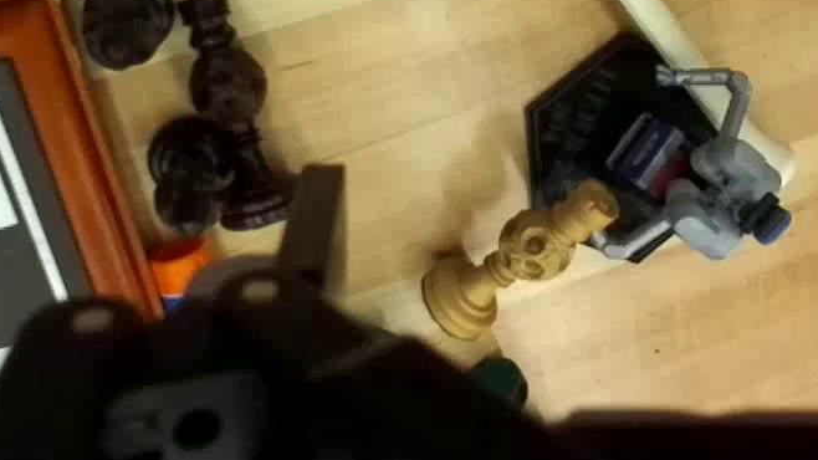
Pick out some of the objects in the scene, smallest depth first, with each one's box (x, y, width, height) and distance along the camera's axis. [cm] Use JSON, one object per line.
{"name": "dark wooden chess piece", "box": [147, 117, 87, 120], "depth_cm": 29.7}
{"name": "gray robot figurine", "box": [592, 66, 200, 194], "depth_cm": 30.0}
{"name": "light wooden chess piece", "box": [423, 180, 196, 161], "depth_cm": 32.2}
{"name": "black hexagonal base", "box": [525, 34, 191, 203], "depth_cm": 34.2}

